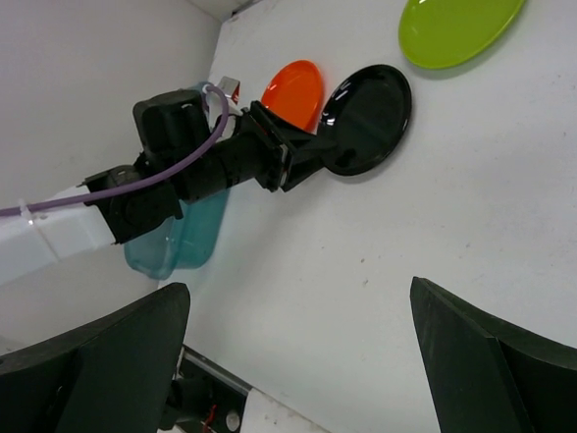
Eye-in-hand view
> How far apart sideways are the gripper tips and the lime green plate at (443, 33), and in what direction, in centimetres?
15.8 right
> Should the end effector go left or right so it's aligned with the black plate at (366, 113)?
right
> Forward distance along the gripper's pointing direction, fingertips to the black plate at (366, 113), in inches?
14.4
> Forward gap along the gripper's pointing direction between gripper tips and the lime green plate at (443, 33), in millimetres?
385
